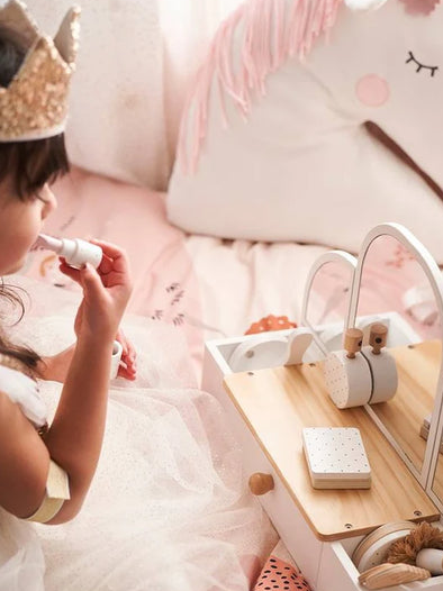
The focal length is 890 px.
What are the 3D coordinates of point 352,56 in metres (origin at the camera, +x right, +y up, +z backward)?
(0.21, 0.38, -1.44)

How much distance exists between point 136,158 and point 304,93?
1.44ft

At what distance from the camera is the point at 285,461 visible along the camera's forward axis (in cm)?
107

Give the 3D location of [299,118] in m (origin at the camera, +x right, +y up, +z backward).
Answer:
(0.13, 0.30, -1.53)

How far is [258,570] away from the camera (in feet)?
3.48

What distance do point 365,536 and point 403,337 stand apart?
0.37 m

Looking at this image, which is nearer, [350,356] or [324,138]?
[350,356]

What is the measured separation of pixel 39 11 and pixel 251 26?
1.43 ft

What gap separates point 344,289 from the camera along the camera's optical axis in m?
1.42

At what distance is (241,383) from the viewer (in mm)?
1197

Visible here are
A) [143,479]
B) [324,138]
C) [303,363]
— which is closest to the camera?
[143,479]

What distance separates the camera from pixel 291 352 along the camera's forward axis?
4.02ft

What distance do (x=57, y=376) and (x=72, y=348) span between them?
0.04m

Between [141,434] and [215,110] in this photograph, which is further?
[215,110]

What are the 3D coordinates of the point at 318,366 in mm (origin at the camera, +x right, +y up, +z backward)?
(135, -99, -1230)

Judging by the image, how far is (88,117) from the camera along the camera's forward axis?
5.78 feet

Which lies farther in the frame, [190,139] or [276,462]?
[190,139]

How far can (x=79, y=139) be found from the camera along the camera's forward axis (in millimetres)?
1790

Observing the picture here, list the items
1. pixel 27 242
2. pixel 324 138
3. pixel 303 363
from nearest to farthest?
pixel 27 242 < pixel 303 363 < pixel 324 138

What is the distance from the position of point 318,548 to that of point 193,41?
1066 mm

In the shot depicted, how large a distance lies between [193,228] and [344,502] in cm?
79

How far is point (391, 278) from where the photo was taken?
1509 mm

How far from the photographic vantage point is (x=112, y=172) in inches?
71.2
